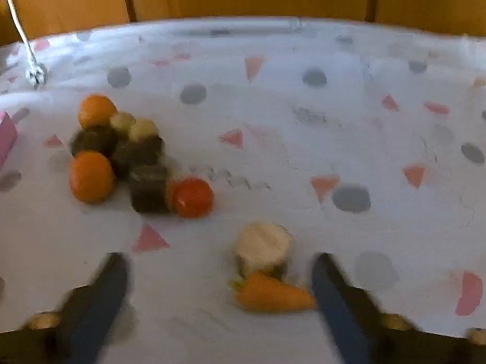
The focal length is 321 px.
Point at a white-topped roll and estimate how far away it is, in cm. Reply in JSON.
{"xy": [263, 245], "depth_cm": 17.8}
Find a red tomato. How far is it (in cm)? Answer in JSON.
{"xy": [193, 197], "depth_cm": 21.4}
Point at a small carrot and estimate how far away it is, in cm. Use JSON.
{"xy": [273, 295], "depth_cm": 16.1}
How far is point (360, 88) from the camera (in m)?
0.328
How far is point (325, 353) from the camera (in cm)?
14.5
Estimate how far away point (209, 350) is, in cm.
15.3
